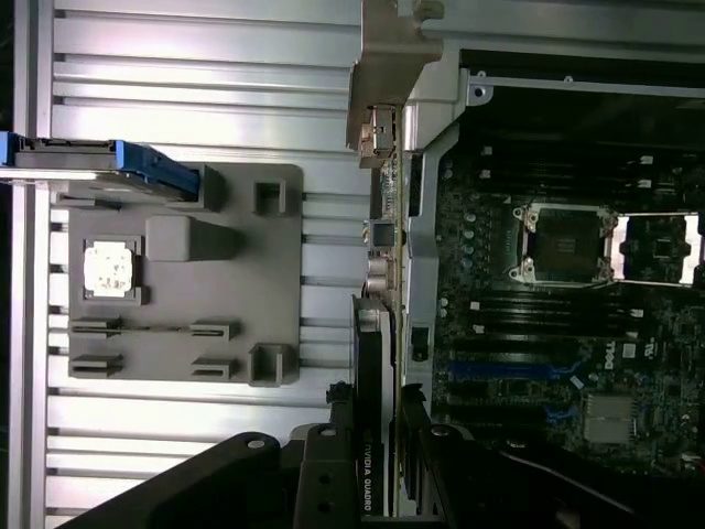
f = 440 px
### Please tell me the depth of point (x=150, y=183) as seen from the camera.
Approx. 11.2 in

### Report the point-to-point distance between point (x=150, y=183) and point (x=357, y=278).
Approx. 8.0 in

### How much distance separates the camera from point (x=673, y=230)?
Approx. 15.5 in

